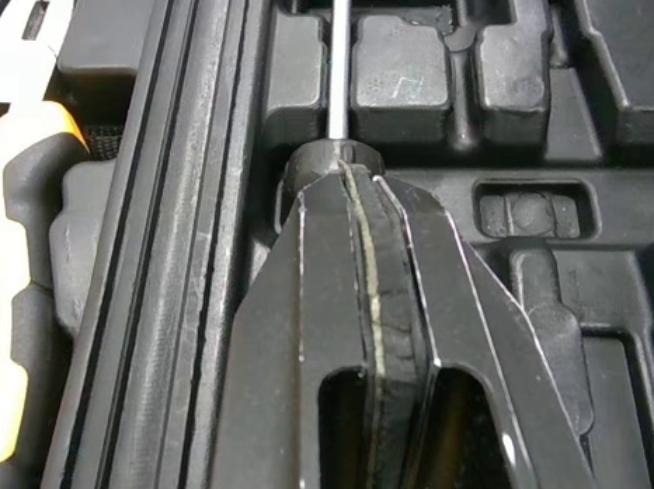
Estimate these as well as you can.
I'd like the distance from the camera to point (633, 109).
11.4 cm
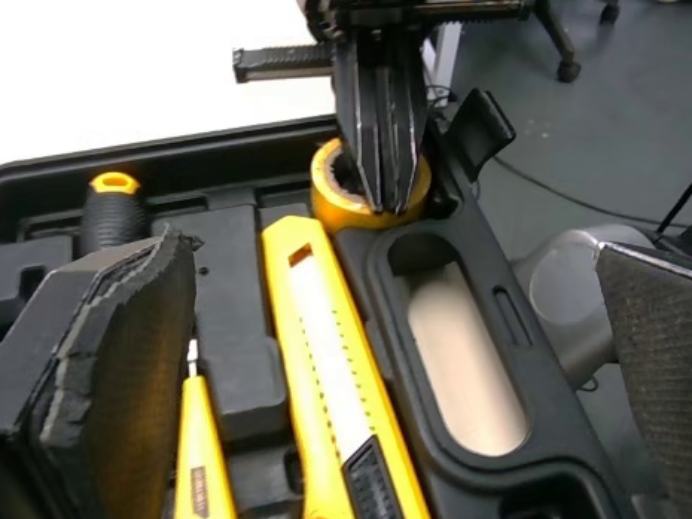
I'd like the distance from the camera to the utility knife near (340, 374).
19.7 cm
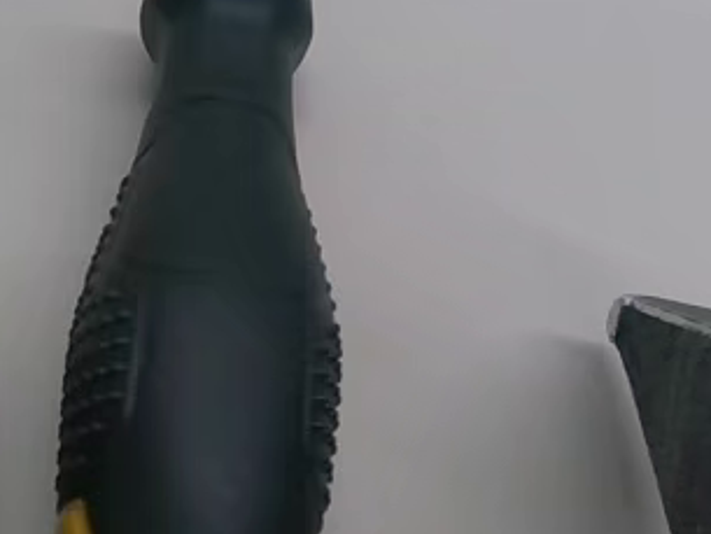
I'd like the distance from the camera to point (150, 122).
9.8 cm
